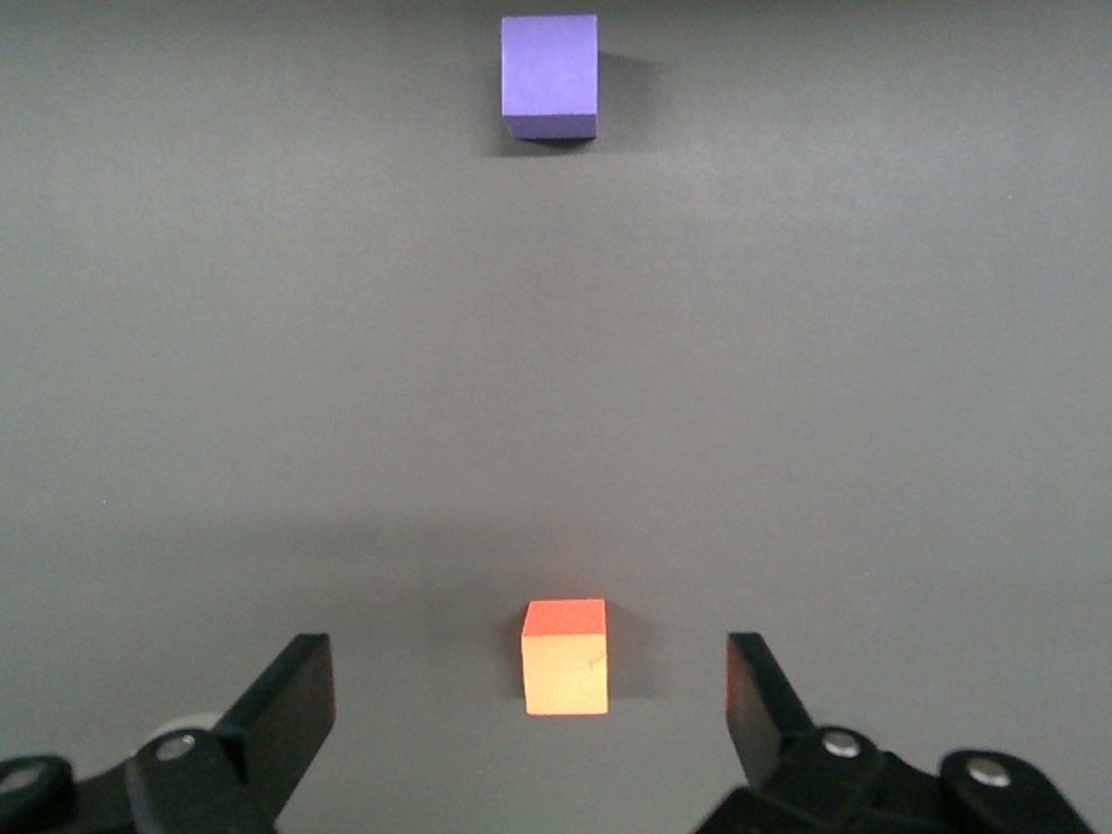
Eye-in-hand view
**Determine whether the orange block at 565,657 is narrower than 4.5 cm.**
no

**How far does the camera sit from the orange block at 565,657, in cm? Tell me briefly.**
48.6 cm from the camera.

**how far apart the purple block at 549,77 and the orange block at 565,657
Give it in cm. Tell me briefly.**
Just about 39.4 cm.

